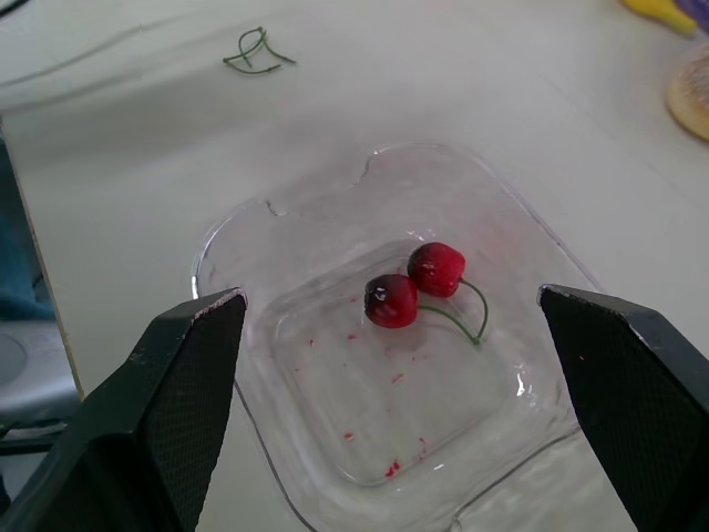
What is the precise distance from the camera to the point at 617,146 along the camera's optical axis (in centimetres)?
32.2

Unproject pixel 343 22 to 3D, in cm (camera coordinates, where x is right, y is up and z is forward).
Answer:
(-1.0, 21.7, 38.9)

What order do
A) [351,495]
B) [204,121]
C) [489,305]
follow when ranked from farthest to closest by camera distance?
[204,121] → [489,305] → [351,495]

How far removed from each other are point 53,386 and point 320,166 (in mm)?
309

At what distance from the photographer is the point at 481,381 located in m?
0.235

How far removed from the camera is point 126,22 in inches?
15.04

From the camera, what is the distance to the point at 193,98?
0.339 metres

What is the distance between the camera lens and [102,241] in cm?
27.5

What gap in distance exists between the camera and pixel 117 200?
0.953ft

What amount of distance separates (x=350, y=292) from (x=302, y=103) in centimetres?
16.5

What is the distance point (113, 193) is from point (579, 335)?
300mm

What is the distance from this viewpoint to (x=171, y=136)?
1.047ft

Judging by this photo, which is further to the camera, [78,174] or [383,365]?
[78,174]

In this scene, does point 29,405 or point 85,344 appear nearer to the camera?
point 85,344

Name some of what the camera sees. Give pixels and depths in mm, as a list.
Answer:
- thin green stem [476, 339]: 244 mm

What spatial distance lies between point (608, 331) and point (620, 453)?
2.0 cm

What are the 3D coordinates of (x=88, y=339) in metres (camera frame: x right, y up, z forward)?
(-0.151, -0.041, 0.246)

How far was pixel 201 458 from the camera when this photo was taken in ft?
0.233
